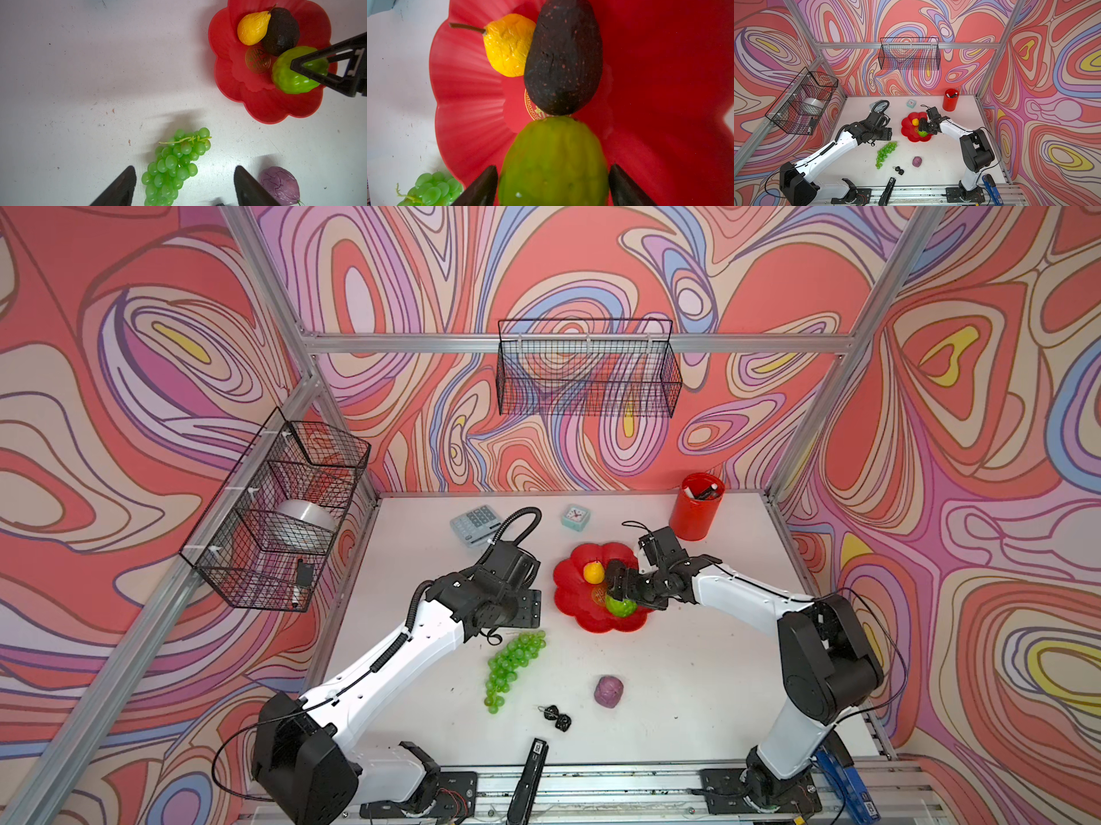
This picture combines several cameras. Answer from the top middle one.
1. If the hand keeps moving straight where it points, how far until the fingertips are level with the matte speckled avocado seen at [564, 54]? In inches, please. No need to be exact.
About 1 inch.
